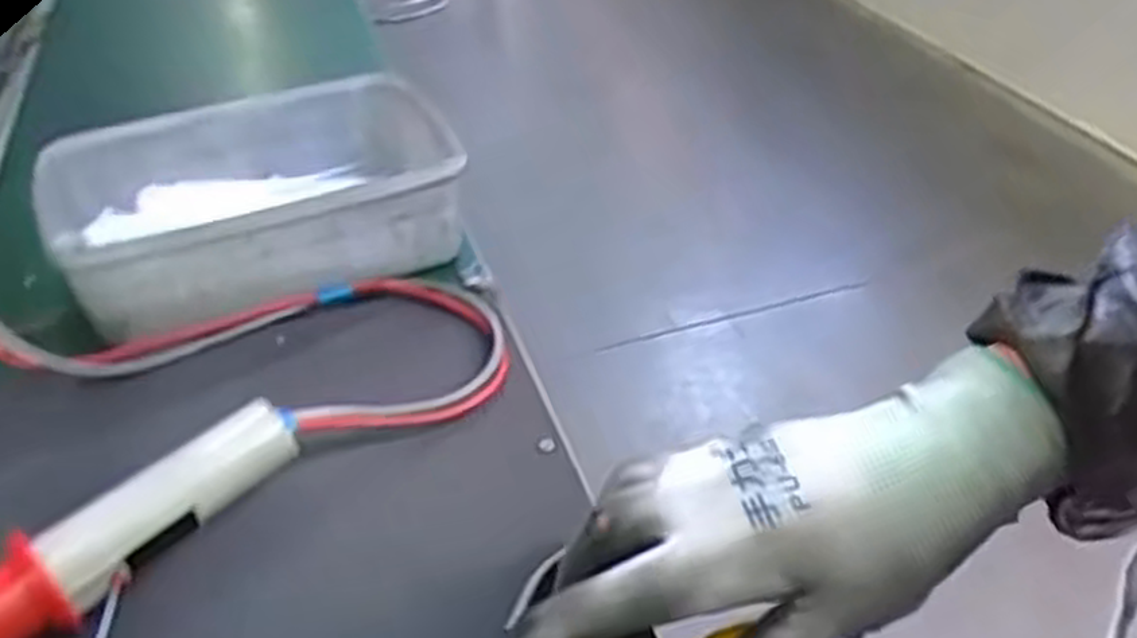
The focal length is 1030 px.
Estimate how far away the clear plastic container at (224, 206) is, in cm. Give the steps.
Edge pixels: (45, 249), (464, 148)
Physical span ~ 25.4 cm
Span in the image = sqrt((464 - 45)**2 + (249 - 148)**2) = 431 px
Distance from the camera = focal length * physical span / span in the image = 1030 * 25.4 / 431 = 60.7 cm
